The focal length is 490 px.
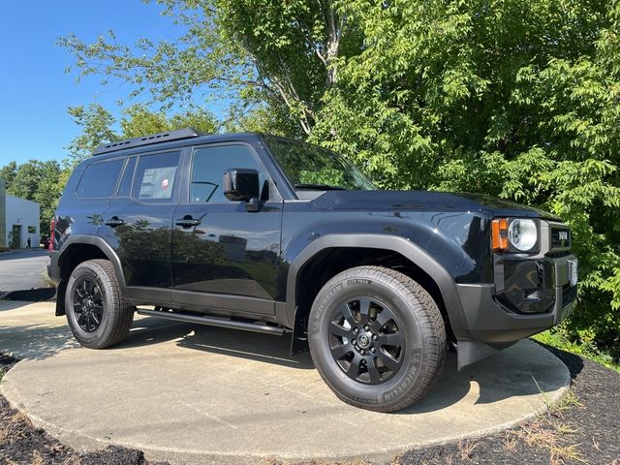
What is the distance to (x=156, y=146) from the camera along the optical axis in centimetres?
462

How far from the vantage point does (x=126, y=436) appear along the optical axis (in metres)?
2.78

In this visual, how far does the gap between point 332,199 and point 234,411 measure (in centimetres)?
156

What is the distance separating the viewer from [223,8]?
32.3 ft

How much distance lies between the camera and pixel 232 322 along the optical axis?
12.5ft

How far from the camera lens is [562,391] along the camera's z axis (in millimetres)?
3418

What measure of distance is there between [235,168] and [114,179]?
5.70 ft

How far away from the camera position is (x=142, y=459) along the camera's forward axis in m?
2.58

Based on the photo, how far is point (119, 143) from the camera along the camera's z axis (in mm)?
5082

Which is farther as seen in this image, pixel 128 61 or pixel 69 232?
pixel 128 61

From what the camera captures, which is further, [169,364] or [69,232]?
[69,232]

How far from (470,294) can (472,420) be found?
793mm

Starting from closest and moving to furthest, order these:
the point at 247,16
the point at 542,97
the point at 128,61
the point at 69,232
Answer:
the point at 69,232
the point at 542,97
the point at 247,16
the point at 128,61

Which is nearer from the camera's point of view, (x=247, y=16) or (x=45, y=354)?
(x=45, y=354)

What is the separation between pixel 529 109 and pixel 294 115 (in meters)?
5.25

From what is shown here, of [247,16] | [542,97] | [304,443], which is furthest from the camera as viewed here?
[247,16]

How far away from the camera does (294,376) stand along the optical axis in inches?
153

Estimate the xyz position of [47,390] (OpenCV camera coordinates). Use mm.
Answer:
(-1899, 1148, 3543)

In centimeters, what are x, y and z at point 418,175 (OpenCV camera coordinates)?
(164, -85, 737)

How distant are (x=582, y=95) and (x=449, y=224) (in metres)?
4.42

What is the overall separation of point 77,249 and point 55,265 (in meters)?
0.28

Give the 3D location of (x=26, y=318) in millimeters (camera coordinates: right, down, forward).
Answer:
(-3936, 1191, 6793)

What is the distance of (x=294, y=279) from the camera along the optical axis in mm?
3406
